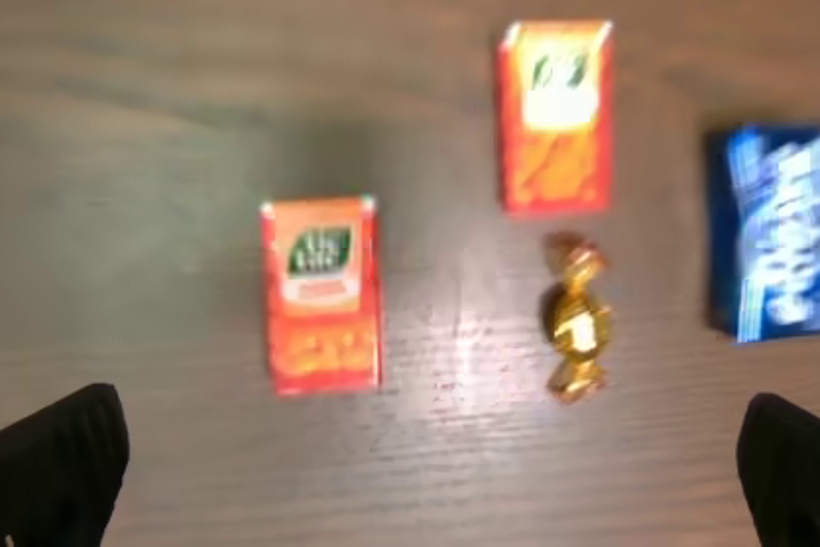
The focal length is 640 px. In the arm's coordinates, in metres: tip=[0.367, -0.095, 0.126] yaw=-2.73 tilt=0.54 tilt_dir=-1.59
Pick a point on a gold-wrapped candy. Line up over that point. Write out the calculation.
Gold-wrapped candy: at (579, 323)
Spot straight below the gripper: (354, 307)
Offset right in the image: about 0.081 m
Offset up in the image: about -0.008 m
Image right, in the arm's axes = (cos(yaw), sin(yaw)) = (cos(-2.73), sin(-2.73)) = (-0.916, -0.400)
Image up, in the arm's axes = (-sin(yaw), cos(yaw)) = (0.400, -0.916)
Move = offset right * image right + offset up * image up = 0.081 * (-0.916, -0.400) + (-0.008) * (0.400, -0.916) = (-0.077, -0.025) m
Target = tip + move = (0.367, -0.095) + (-0.077, -0.025) = (0.290, -0.120) m
Length of the move = sqrt((-0.077)^2 + (-0.025)^2) = 0.081 m
Lined up to begin with (within 0.02 m)? 0.081 >= 0.02, so no
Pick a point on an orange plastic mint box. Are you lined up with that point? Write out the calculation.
Orange plastic mint box: at (317, 231)
Spot straight below the gripper: (354, 307)
Offset right in the image: about -0.013 m
Offset up in the image: about 0.025 m
Image right, in the arm's axes = (cos(yaw), sin(yaw)) = (cos(-2.73), sin(-2.73)) = (-0.916, -0.400)
Image up, in the arm's axes = (-sin(yaw), cos(yaw)) = (0.400, -0.916)
Move = offset right * image right + offset up * image up = -0.013 * (-0.916, -0.400) + 0.025 * (0.400, -0.916) = (0.022, -0.018) m
Target = tip + move = (0.367, -0.095) + (0.022, -0.018) = (0.389, -0.113) m
Length of the move = sqrt(0.022^2 + (-0.018)^2) = 0.028 m
Lined up (within 0.02 m)? 0.028 >= 0.02, so no
